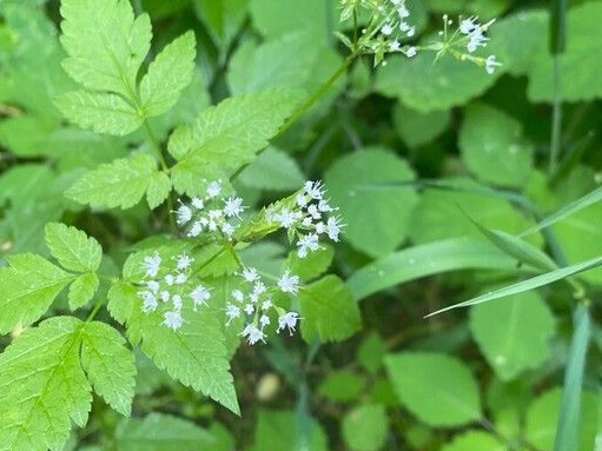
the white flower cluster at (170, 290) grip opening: 16mm
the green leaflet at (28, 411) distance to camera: 243mm
